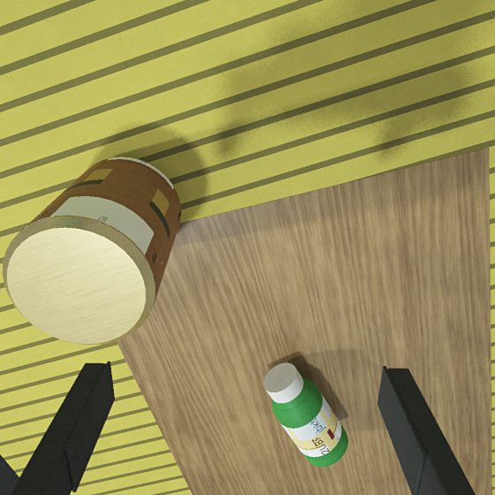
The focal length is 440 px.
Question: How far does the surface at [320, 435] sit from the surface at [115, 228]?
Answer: 25cm

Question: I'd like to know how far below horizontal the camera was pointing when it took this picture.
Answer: 63°

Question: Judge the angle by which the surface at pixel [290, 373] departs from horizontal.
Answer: 90°

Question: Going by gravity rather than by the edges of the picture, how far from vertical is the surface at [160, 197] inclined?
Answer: 0°

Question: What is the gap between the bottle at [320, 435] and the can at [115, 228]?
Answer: 14cm

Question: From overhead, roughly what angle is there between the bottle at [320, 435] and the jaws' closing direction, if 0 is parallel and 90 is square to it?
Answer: 60°

